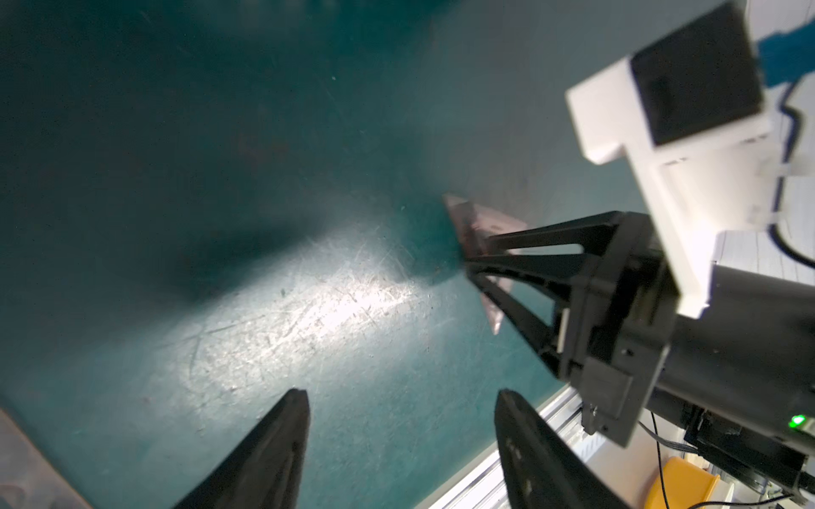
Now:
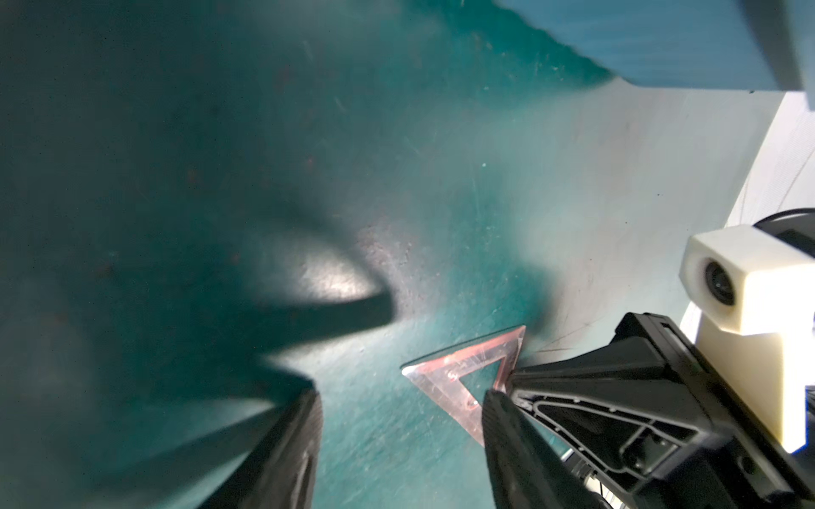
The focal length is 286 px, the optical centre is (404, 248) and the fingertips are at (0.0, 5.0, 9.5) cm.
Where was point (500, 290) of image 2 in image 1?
[400, 188]
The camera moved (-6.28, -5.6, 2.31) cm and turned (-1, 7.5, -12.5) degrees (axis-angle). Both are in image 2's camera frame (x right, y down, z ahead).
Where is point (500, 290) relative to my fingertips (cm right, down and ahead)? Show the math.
Same point in image 1: (400, 188)
Lens distortion: small
With the camera's turn undone = (400, 188) rotated by (1, -7.5, 12.5) degrees = (376, 179)
Parallax in x = 376 − 500 = -124 px
Pixels from centre = 376 − 404 = -28 px
Depth = (focal length × move right − pixels from centre × move ahead) / parallax = (286 × (-6.28) − (-28) × 2.31) / (-124) = (-1796.08 − (-64.68)) / (-124) = -1731.4 / (-124) = 14.0 cm
Right of the camera ≈ 4.7 cm
Down from the camera ≈ 1.9 cm
Offset = (right, down, depth) − fingertips = (4.7, 1.9, 14.0) − (0.0, 5.0, 9.5) = (4.7, -3.1, 4.5) cm
Between the fingers? no
